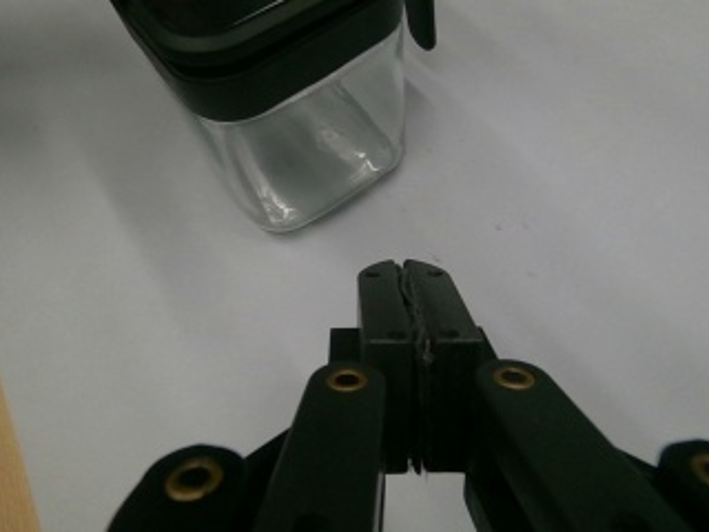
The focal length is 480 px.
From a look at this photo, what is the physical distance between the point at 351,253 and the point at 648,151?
12.7 cm

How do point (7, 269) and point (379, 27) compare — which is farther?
point (7, 269)

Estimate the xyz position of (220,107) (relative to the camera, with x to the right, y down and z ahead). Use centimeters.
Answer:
(-3.7, -4.3, 13.1)

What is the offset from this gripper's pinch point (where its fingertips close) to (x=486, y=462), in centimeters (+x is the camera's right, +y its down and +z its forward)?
(0.9, 2.1, -4.5)

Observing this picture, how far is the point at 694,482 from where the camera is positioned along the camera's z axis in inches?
2.02

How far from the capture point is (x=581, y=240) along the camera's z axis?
179 mm

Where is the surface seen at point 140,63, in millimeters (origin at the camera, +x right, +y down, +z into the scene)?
(-109, -104, 246)

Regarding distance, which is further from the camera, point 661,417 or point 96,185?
point 96,185

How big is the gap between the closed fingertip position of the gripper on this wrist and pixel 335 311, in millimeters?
67

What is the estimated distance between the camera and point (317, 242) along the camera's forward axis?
0.189 metres

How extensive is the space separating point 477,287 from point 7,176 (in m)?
0.215

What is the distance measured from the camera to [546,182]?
0.628 feet

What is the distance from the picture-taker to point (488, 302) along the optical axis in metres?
0.172

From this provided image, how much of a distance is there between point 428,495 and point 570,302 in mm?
81

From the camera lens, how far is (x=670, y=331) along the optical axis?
0.161 meters

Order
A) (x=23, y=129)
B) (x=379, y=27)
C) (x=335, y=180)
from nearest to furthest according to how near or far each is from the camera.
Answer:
(x=379, y=27), (x=335, y=180), (x=23, y=129)

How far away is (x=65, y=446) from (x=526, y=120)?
217 millimetres

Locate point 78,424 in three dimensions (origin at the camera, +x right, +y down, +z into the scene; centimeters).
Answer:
(-9.6, 5.5, 16.7)

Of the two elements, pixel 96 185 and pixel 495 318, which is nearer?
pixel 495 318

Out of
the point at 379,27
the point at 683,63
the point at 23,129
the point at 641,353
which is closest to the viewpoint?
the point at 379,27

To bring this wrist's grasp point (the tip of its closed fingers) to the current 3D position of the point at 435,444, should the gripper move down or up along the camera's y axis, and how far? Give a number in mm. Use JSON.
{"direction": "down", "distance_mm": 21}

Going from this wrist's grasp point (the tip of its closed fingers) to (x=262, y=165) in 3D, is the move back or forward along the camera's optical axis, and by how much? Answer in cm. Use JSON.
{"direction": "forward", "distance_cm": 5.2}

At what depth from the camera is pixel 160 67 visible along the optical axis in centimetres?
13.0

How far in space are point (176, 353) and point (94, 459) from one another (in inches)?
1.67

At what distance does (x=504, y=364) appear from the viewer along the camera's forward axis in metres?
0.071

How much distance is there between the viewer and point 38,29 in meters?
0.266
